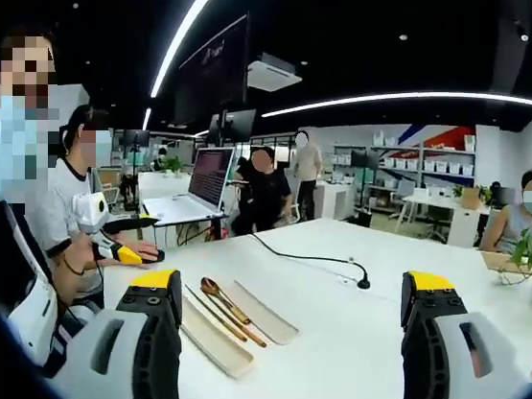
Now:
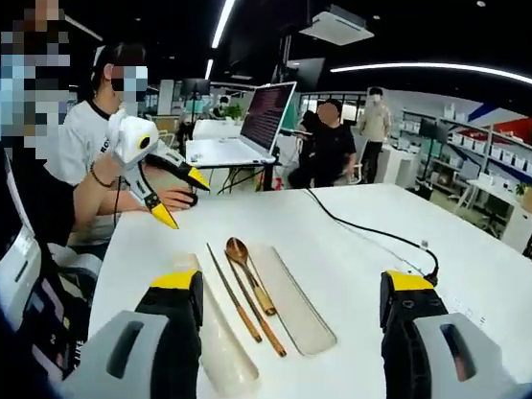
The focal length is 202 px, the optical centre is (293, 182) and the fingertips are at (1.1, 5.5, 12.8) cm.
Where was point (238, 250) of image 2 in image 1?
[211, 286]
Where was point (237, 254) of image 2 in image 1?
[211, 289]
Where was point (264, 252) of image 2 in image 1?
[229, 285]
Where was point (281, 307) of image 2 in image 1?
[253, 318]
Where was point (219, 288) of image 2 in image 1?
[204, 310]
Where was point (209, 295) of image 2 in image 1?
[197, 313]
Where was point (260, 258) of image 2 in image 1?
[228, 289]
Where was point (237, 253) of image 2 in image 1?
[211, 288]
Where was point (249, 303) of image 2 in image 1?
[229, 318]
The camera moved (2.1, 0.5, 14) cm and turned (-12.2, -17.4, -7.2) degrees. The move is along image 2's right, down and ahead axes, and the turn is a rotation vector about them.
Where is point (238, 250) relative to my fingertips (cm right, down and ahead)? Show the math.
Match in image 1: (211, 286)
Lens distortion: too large to triangulate
Depth ≈ 34.8 cm
Right of the camera ≈ -10.2 cm
Down from the camera ≈ 12.5 cm
Offset = (right, down, depth) - fingertips = (-10.2, 12.5, 34.8) - (1.1, 5.5, 12.8) = (-11.3, 7.0, 22.0) cm
Would the fingertips close on that exact spot? no
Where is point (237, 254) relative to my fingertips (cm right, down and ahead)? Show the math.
Match in image 1: (211, 289)
Lens distortion: too large to triangulate
Depth ≈ 34.1 cm
Right of the camera ≈ -10.2 cm
Down from the camera ≈ 13.1 cm
Offset = (right, down, depth) - fingertips = (-10.2, 13.1, 34.1) - (1.1, 5.5, 12.8) = (-11.3, 7.6, 21.3) cm
Would the fingertips close on that exact spot? no
